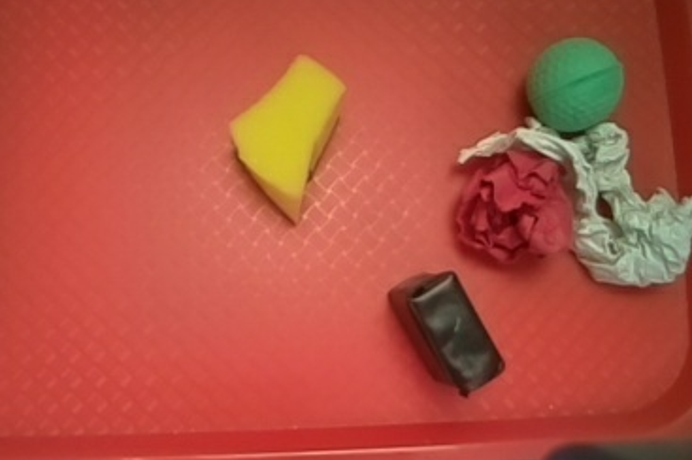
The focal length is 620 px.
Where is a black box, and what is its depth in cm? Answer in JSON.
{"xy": [447, 332], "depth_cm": 24.4}
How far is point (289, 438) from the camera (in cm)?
27.5
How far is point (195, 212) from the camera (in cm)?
28.5
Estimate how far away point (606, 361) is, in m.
0.284
